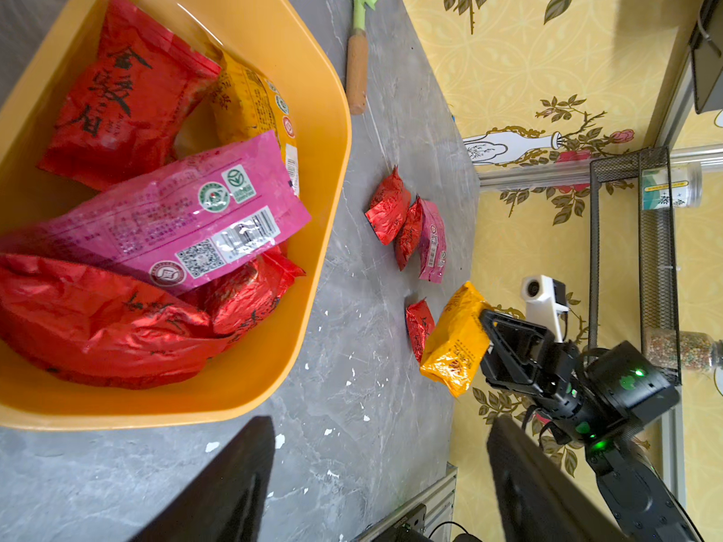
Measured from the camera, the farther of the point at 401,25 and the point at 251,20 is the point at 401,25.
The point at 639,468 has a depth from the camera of 30 centimeters.
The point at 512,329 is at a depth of 34 centimeters.
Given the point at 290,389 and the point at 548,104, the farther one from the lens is the point at 548,104.
